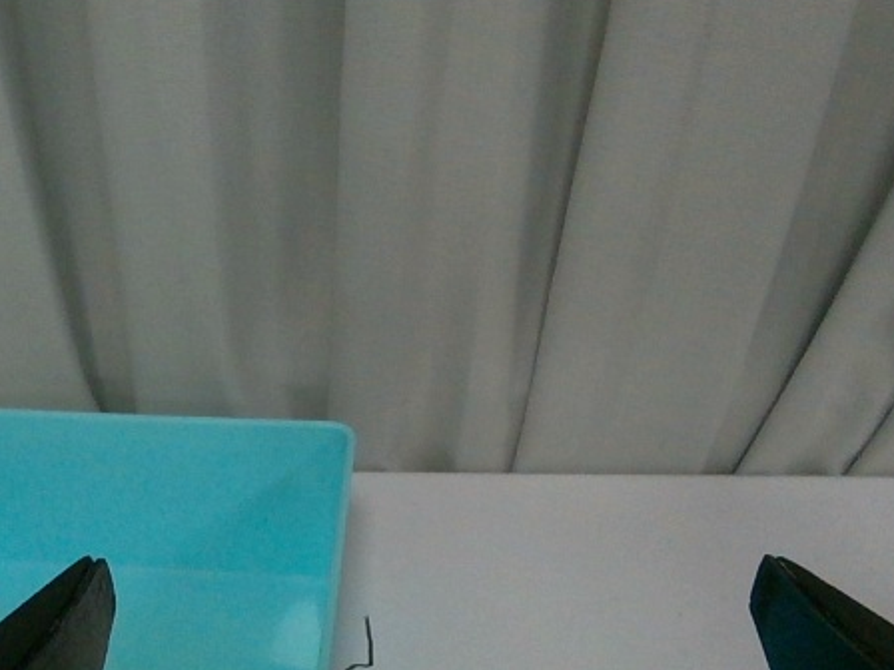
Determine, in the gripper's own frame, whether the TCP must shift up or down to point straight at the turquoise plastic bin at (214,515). down
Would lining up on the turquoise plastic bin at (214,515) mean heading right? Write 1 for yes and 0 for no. 0
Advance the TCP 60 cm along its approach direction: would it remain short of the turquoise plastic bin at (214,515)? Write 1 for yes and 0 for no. 0
